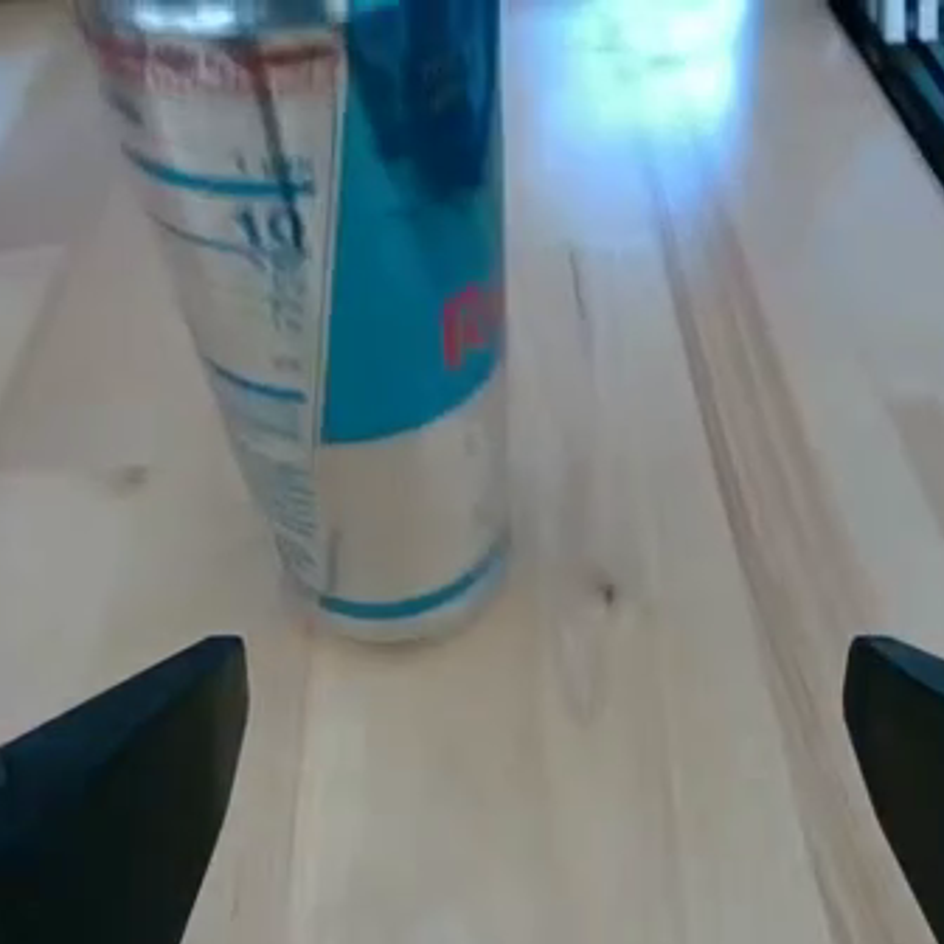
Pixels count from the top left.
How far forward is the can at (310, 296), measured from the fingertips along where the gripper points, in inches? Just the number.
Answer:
1.4
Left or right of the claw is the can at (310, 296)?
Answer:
left
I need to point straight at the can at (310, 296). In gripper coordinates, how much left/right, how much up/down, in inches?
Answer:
1.2 left / 1.6 up
